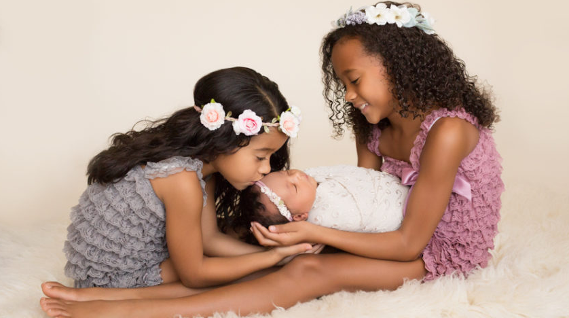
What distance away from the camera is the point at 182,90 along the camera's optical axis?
375cm

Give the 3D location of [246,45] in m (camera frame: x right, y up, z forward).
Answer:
(-0.25, 0.73, 3.82)

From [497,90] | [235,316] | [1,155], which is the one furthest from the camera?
[497,90]

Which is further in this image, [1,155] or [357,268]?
[1,155]

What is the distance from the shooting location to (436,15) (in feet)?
13.2

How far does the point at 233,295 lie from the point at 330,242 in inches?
15.3

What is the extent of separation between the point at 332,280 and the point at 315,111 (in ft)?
6.50

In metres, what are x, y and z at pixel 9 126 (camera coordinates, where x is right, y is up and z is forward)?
(-1.64, 0.20, 3.54)

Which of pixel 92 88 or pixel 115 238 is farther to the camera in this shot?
pixel 92 88

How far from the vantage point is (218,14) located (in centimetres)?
379

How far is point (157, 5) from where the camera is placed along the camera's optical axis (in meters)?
3.70

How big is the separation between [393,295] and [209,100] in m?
0.91

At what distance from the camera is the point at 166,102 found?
3.71 m

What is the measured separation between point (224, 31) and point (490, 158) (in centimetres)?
214

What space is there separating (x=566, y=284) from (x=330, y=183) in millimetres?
887

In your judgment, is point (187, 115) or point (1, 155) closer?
point (187, 115)

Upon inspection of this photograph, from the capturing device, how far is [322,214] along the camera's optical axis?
7.17 ft

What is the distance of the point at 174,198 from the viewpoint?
1.94 metres

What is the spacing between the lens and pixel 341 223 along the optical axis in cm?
218

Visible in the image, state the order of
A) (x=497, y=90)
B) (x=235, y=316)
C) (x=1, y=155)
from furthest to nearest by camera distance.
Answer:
(x=497, y=90), (x=1, y=155), (x=235, y=316)

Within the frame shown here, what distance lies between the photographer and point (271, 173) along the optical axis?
7.30ft

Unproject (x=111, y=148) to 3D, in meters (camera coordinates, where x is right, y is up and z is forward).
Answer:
(-0.62, 0.04, 2.12)

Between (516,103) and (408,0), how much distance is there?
3.37 feet
